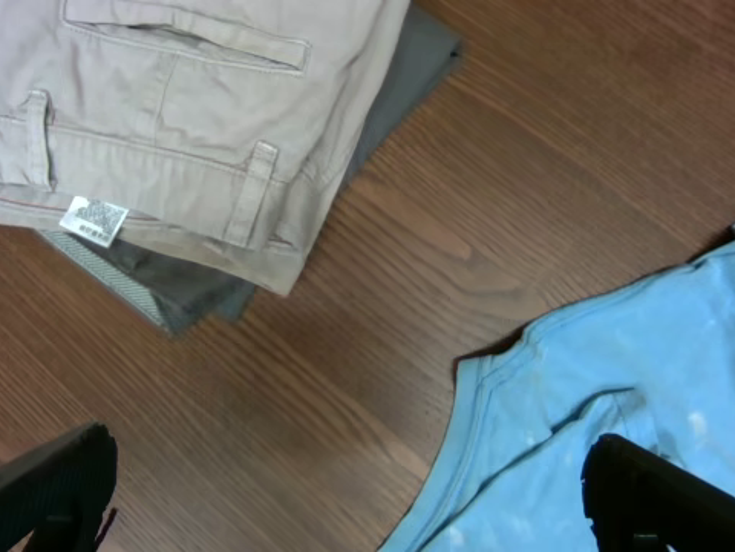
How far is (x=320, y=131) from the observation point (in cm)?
26.8

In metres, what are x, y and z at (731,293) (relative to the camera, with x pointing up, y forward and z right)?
(-0.011, 0.316, 0.229)

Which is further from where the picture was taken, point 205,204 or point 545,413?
point 545,413

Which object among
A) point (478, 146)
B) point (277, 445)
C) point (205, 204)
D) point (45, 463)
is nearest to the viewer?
point (45, 463)

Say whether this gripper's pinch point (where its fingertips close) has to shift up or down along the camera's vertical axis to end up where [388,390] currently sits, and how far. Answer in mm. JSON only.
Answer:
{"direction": "down", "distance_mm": 37}

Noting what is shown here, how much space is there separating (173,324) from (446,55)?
0.775ft

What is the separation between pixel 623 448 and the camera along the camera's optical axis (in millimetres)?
86

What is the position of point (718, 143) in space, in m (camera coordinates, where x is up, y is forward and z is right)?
(0.088, 0.333, 0.233)

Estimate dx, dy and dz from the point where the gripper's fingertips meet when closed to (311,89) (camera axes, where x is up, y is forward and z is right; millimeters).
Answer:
(133, 170, -27)

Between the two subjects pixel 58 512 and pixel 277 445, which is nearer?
pixel 58 512

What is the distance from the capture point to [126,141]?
272mm

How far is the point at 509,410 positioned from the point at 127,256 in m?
0.247

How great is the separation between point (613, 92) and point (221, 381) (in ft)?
1.052

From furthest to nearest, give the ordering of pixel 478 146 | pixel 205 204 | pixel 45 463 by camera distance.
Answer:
pixel 478 146 > pixel 205 204 > pixel 45 463

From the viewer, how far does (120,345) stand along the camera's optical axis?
12.31 inches

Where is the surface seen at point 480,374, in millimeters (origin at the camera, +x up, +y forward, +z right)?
(-61, 309, 69)

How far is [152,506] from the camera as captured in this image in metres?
0.300

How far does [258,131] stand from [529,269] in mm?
187

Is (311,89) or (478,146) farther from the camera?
(478,146)

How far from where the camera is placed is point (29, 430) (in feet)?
1.002

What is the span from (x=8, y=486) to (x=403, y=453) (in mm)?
263

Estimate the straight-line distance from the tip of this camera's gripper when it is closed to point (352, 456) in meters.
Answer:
0.224

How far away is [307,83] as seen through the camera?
0.265 m

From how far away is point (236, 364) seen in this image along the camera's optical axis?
312mm

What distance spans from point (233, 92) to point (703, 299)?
1.018 feet

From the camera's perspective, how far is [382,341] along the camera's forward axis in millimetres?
315

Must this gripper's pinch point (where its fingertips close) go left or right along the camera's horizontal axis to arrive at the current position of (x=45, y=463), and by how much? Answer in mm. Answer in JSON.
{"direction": "left", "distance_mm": 46}
